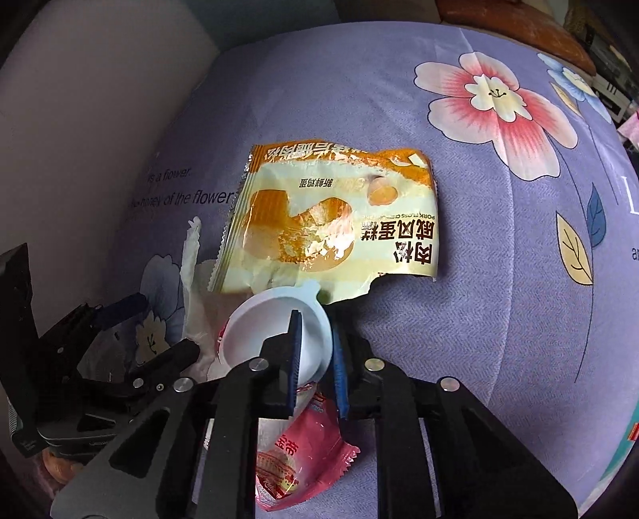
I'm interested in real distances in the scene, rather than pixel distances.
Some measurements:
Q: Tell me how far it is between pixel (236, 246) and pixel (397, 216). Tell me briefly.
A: Around 93 mm, point to point.
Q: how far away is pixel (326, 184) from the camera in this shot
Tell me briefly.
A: Depth: 138 mm.
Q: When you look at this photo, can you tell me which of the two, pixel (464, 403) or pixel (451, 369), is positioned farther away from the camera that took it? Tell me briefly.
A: Pixel (451, 369), by depth.
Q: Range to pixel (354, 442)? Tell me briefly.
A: Depth: 109 mm.
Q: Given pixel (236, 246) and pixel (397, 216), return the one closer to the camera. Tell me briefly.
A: It looks like pixel (397, 216) is nearer.
